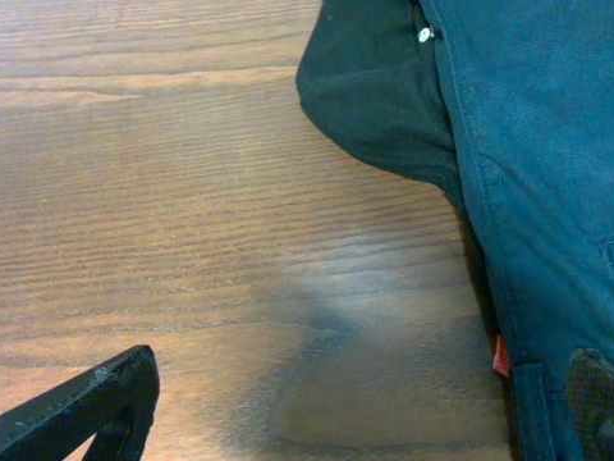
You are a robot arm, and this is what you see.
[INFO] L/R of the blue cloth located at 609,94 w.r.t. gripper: Right.
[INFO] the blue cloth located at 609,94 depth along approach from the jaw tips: 160 millimetres.
